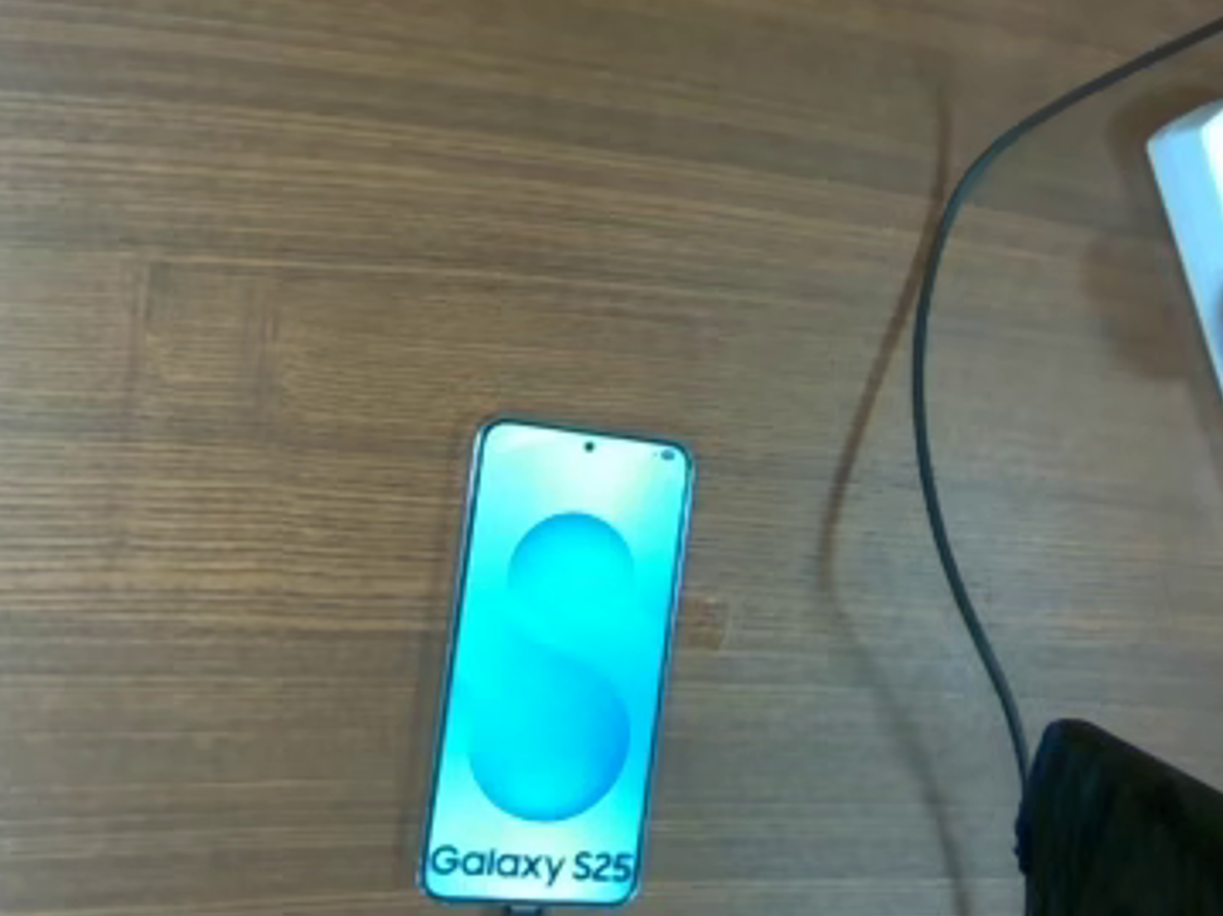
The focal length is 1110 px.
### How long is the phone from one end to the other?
0.144 meters.

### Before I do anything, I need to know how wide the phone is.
0.068 meters.

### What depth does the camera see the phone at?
0.342 meters.

